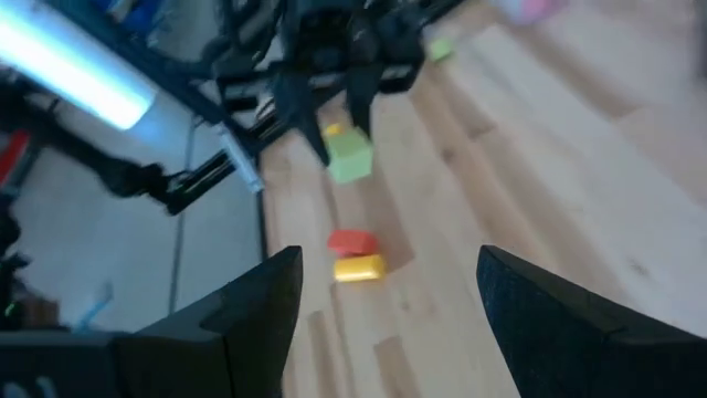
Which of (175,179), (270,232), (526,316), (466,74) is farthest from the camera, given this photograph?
(175,179)

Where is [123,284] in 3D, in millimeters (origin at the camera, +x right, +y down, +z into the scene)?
(-1710, 598, 2562)

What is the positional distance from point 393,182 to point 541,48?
278 millimetres

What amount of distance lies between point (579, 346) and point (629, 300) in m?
0.326

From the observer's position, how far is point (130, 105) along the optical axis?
12.432 ft

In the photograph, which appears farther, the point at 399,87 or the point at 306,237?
the point at 306,237

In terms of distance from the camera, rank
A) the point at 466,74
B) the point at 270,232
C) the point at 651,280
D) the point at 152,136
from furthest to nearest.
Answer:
1. the point at 152,136
2. the point at 270,232
3. the point at 466,74
4. the point at 651,280

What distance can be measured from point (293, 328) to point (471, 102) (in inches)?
19.49

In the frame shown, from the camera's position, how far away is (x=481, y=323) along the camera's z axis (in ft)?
1.224

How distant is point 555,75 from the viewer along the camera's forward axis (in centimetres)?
46.2

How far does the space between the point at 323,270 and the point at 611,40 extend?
48.3cm

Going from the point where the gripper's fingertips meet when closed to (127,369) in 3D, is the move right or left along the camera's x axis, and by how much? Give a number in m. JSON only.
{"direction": "left", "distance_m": 0.036}

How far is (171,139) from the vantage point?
11.006ft

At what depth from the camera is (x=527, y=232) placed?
39.0 cm

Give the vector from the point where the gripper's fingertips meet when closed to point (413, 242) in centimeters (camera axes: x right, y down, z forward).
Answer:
(6.0, 3.4, 35.4)

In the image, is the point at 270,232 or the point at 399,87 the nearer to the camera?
the point at 399,87

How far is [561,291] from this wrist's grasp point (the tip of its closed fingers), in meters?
0.047

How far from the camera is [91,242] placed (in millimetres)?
3261

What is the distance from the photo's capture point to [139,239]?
2765mm

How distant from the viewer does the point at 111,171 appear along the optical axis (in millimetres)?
720

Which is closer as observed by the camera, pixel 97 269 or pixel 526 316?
pixel 526 316

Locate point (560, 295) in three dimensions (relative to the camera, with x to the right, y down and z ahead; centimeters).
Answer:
(4.1, 1.9, 7.2)

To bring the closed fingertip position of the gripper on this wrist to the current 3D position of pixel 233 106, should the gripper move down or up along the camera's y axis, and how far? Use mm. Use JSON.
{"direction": "up", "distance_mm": 102}

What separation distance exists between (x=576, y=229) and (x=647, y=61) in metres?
0.220

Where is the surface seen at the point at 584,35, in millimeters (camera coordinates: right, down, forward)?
(296, -218, 466)

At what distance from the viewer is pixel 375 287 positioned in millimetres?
463

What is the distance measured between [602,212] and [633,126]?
0.106 meters
